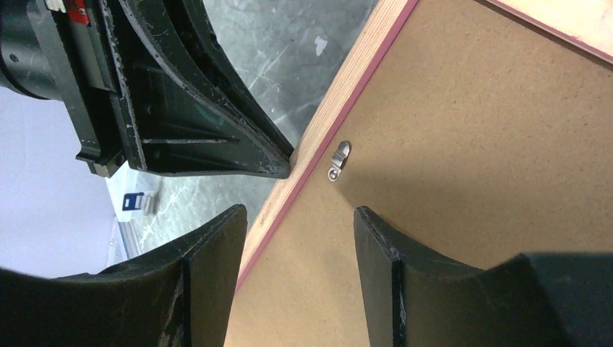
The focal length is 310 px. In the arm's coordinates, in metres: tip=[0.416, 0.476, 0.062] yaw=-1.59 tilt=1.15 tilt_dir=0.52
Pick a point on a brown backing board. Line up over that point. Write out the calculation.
Brown backing board: pixel (478, 126)
Spot straight below the gripper: (344, 208)
Offset right in the picture ≈ 0.068 m
Offset up in the picture ≈ 0.036 m
Picture right, in the arm's axes = (cos(yaw), sin(yaw)) = (cos(-1.59), sin(-1.59)) = (-0.019, -1.000)
Picture up, in the arm's axes = (-sin(yaw), cos(yaw)) = (1.000, -0.019)
Move = offset right × picture right + offset up × picture up = 0.068 × (-0.019, -1.000) + 0.036 × (1.000, -0.019) = (0.035, -0.069) m
Target = tip + move = (0.416, 0.476) + (0.035, -0.069) = (0.451, 0.407) m
Length of the move = √(0.035² + (-0.069)²) = 0.077 m
Lined up already (within 0.02 m)? 0.077 ≥ 0.02, so no
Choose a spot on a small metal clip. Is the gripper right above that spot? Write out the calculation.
Small metal clip: pixel (341, 155)
Spot straight below the gripper: (344, 208)
Offset right in the picture ≈ 0.000 m
Offset up in the picture ≈ 0.029 m
Picture right, in the arm's axes = (cos(yaw), sin(yaw)) = (cos(-1.59), sin(-1.59)) = (-0.019, -1.000)
Picture up, in the arm's axes = (-sin(yaw), cos(yaw)) = (1.000, -0.019)
Move = offset right × picture right + offset up × picture up = 0.000 × (-0.019, -1.000) + 0.029 × (1.000, -0.019) = (0.029, -0.001) m
Target = tip + move = (0.416, 0.476) + (0.029, -0.001) = (0.445, 0.475) m
Length of the move = √(0.029² + (-0.001)²) = 0.029 m
Lined up (within 0.02 m)? 0.029 ≥ 0.02, so no
